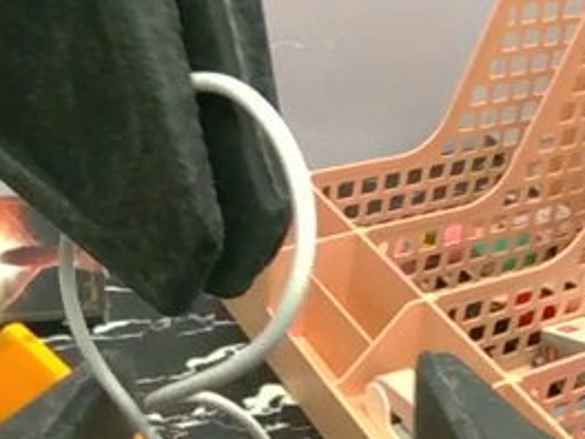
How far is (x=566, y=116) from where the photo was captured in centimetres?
67.8

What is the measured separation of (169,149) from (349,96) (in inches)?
31.78

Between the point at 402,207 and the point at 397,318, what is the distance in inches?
7.84

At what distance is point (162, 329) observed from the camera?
0.669m

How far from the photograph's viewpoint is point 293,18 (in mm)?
827

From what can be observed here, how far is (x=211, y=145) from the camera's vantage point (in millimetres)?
99

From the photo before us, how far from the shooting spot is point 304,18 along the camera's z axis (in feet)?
2.728

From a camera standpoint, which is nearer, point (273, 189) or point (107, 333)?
point (273, 189)

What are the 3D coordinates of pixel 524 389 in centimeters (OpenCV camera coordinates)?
(12.7, 9.3, 51.8)

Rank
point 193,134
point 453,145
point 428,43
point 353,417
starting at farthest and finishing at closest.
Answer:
point 428,43, point 453,145, point 353,417, point 193,134

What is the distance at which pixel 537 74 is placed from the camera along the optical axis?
74.3cm

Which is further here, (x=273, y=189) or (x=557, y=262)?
(x=557, y=262)

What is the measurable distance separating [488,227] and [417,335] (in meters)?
0.151

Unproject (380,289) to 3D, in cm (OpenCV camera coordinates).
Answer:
(5.6, 4.4, 60.7)

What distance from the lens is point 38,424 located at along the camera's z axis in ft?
0.357

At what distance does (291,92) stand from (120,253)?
773 millimetres

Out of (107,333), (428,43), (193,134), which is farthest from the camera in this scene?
(428,43)

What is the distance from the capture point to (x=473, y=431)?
0.105 meters

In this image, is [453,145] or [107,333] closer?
[107,333]

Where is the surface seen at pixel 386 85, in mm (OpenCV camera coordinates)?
(89, -125, 906)

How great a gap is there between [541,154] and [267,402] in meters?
0.258

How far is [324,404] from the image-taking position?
577mm

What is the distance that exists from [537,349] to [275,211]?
22.78 inches
